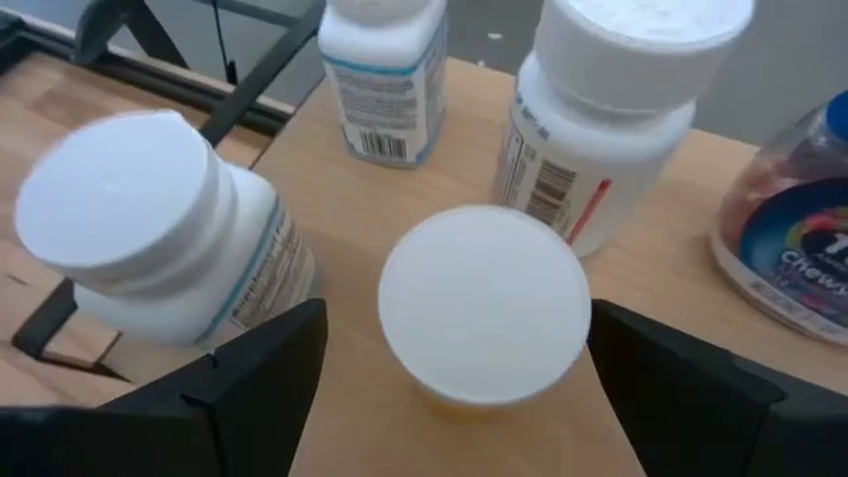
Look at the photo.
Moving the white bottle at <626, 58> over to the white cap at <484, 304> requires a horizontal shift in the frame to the left.
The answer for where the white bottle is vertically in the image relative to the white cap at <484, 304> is up.
